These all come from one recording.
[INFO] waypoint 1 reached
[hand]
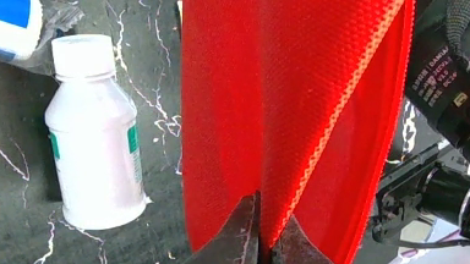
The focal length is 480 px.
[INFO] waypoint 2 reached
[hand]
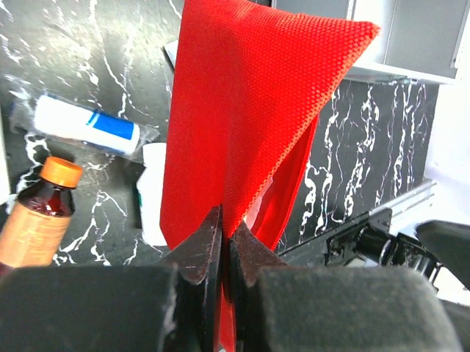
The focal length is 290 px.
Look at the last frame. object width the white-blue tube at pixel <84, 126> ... 2.6 centimetres
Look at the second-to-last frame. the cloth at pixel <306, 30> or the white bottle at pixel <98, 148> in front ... the cloth
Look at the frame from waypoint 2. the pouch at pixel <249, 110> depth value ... 9.7 centimetres
